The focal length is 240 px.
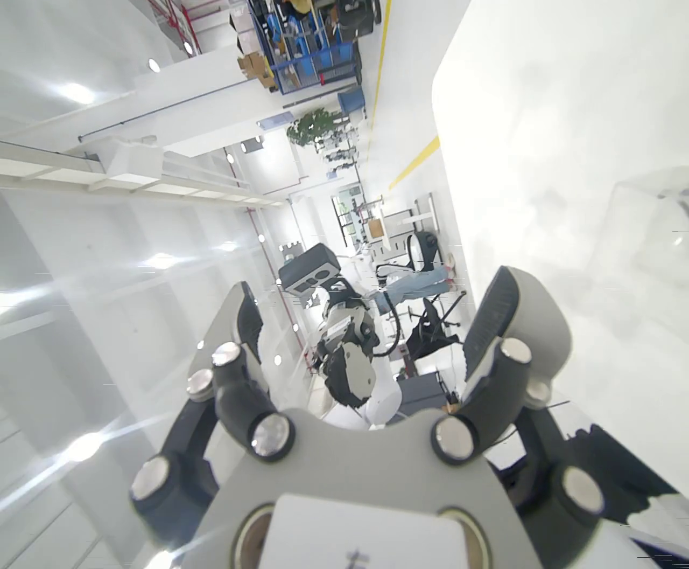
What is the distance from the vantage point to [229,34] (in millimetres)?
5268

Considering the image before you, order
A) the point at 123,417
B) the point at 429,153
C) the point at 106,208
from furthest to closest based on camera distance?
the point at 106,208
the point at 123,417
the point at 429,153

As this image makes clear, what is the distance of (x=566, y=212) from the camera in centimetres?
27.1

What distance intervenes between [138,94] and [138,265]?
3.113 metres

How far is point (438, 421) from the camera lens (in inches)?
2.37

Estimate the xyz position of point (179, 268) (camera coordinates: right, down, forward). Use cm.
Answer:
(-391.4, 3.9, 504.2)

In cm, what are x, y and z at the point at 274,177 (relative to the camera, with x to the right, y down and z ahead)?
(-276.3, -270.9, 730.2)

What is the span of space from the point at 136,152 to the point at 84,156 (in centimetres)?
98.1

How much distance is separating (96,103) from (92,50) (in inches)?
36.82

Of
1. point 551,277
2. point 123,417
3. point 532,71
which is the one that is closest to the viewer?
point 532,71

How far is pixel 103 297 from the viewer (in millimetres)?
3795

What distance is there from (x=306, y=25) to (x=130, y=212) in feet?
14.960

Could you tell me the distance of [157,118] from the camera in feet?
14.689

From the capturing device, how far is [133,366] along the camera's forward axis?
383.8cm

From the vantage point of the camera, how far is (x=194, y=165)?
5.729 meters

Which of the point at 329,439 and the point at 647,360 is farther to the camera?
the point at 647,360

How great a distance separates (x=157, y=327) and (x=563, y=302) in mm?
5756

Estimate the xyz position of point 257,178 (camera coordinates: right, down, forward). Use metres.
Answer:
(-3.310, -2.679, 7.308)

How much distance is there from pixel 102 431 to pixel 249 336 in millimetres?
5444

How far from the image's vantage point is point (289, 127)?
5.430m

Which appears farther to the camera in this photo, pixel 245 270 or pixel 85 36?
pixel 245 270

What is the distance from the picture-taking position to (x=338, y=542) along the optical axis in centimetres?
4.4

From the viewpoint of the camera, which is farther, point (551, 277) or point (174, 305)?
point (174, 305)
